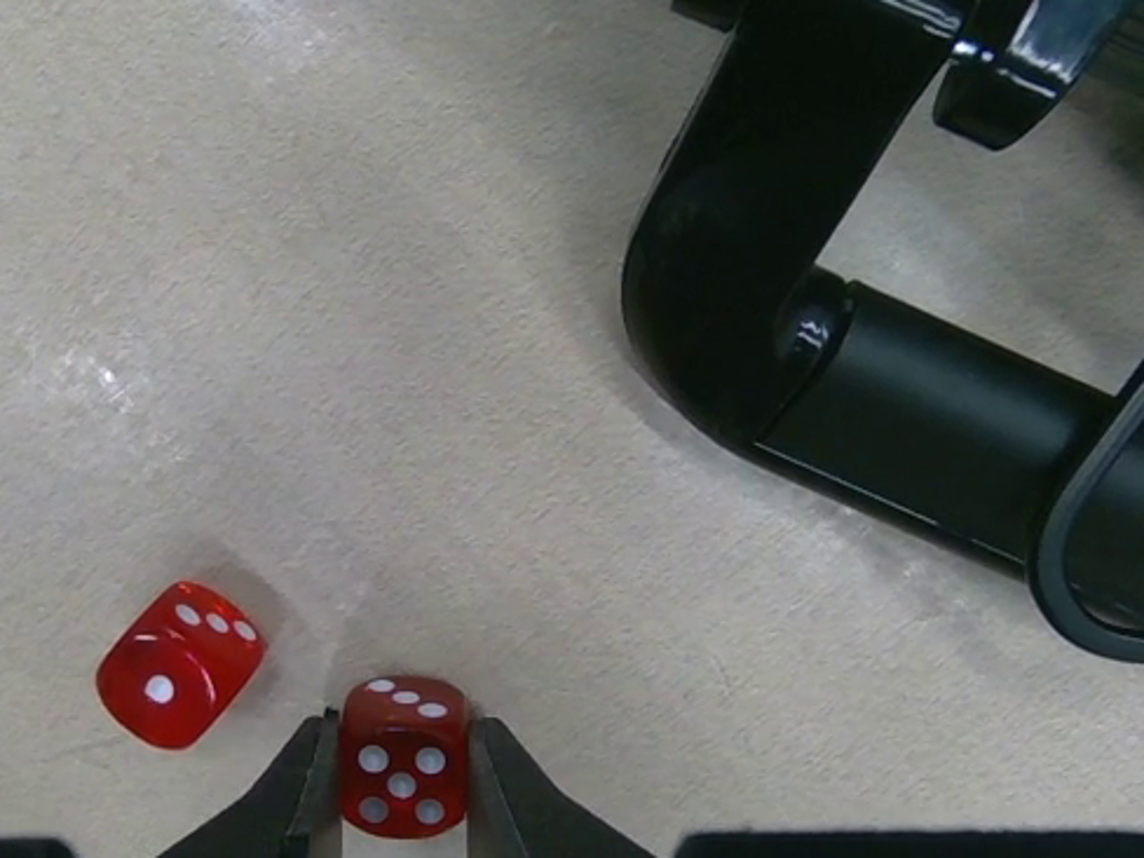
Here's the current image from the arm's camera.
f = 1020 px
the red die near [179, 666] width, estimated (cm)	2.2
